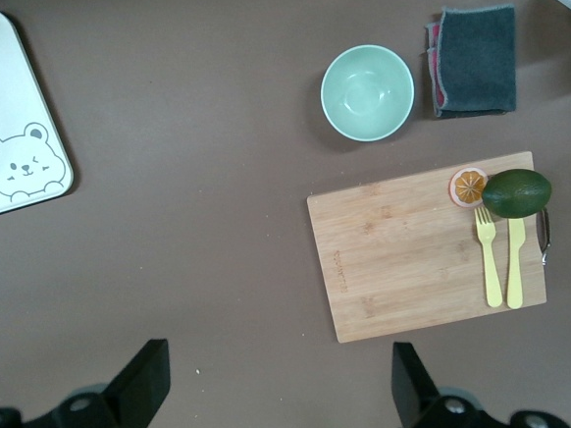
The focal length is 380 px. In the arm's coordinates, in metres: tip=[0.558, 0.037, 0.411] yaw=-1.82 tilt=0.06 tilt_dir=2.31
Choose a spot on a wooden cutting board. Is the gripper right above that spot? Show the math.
Wooden cutting board: at (399, 249)
Going straight down, the gripper lands at: (308, 208)
Gap right in the image ≈ 0.136 m
Gap up in the image ≈ -0.063 m
Image right, in the arm's axes = (cos(yaw), sin(yaw)) = (cos(-1.82), sin(-1.82)) = (-0.247, -0.969)
Image up, in the arm's axes = (-sin(yaw), cos(yaw)) = (0.969, -0.247)
Move = gap right × image right + gap up × image up = 0.136 × (-0.247, -0.969) + (-0.063) × (0.969, -0.247) = (-0.095, -0.116) m
Target = tip + move = (0.558, 0.037) + (-0.095, -0.116) = (0.463, -0.079) m
Distance to move = √((-0.095)² + (-0.116)²) = 0.150 m
Lined up (within 0.02 m)? 0.150 ≥ 0.02, so no
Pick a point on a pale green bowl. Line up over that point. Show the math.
Pale green bowl: at (367, 92)
Going straight down, the gripper lands at: (308, 208)
Gap right in the image ≈ 0.083 m
Gap up in the image ≈ 0.163 m
Image right, in the arm's axes = (cos(yaw), sin(yaw)) = (cos(-1.82), sin(-1.82)) = (-0.247, -0.969)
Image up, in the arm's axes = (-sin(yaw), cos(yaw)) = (0.969, -0.247)
Move = gap right × image right + gap up × image up = 0.083 × (-0.247, -0.969) + 0.163 × (0.969, -0.247) = (0.137, -0.121) m
Target = tip + move = (0.558, 0.037) + (0.137, -0.121) = (0.695, -0.084) m
Distance to move = √(0.137² + (-0.121)²) = 0.183 m
Lined up before the move (within 0.02 m)? 0.183 ≥ 0.02, so no
